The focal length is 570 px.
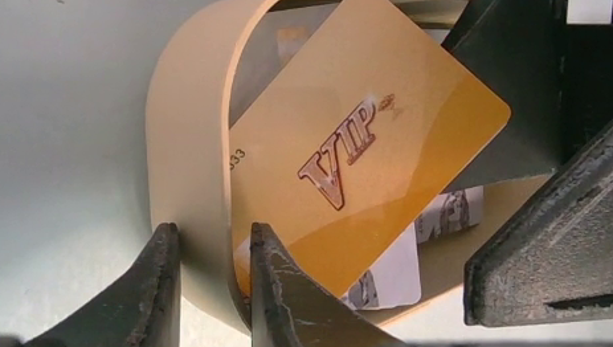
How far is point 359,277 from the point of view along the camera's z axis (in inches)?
6.29

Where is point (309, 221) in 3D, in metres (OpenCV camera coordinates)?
(0.000, 0.013, 0.156)

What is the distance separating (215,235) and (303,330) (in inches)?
2.27

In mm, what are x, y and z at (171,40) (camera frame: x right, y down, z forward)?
(-36, -36, 149)

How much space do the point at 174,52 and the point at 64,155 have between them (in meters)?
0.040

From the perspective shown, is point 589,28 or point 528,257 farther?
point 589,28

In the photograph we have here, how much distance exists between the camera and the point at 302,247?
156 millimetres

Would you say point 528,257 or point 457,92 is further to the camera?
point 457,92

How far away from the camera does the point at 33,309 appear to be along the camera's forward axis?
0.462ft

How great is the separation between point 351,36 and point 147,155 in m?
0.064

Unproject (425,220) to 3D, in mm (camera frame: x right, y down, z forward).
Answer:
(44, 18, 224)

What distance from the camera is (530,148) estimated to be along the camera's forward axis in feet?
0.640

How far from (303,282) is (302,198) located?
0.177 ft

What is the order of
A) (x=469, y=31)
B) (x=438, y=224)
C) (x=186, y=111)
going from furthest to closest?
(x=438, y=224) > (x=469, y=31) > (x=186, y=111)

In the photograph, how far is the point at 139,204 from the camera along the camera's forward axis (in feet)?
0.531

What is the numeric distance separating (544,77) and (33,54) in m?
0.154

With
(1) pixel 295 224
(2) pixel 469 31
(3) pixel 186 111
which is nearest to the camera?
(3) pixel 186 111

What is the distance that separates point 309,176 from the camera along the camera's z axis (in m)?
0.156

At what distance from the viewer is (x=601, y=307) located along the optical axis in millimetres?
117

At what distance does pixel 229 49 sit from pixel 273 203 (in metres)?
0.044

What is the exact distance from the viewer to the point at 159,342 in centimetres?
7.3

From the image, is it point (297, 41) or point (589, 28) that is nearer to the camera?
point (297, 41)

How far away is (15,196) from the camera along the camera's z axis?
135 millimetres
